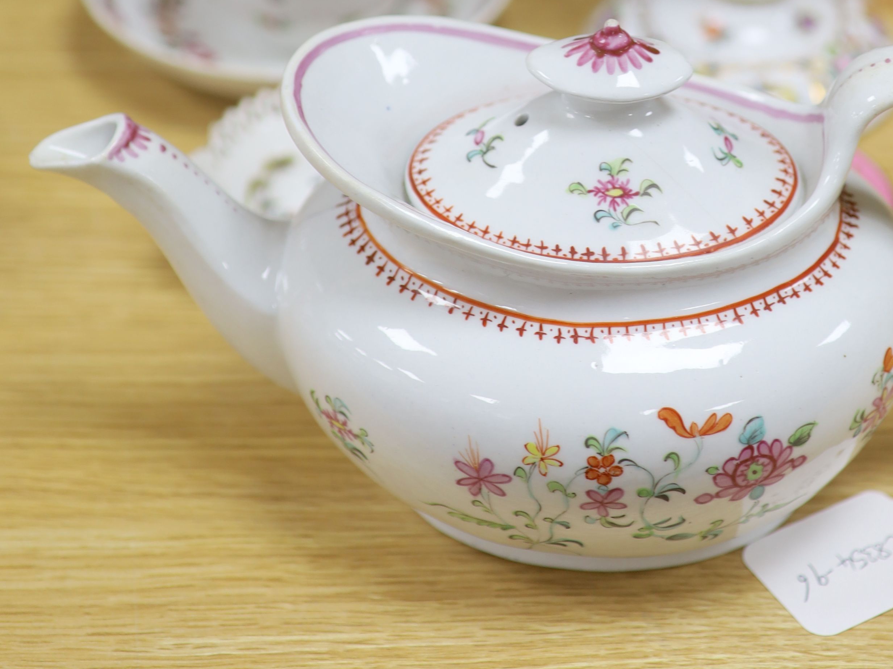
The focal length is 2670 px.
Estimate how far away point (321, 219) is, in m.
0.645
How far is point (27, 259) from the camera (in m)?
0.755
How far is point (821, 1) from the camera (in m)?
0.827
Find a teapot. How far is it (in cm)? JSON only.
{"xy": [575, 277], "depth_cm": 60.5}
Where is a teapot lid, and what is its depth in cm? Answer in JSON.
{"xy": [605, 160], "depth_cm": 62.0}
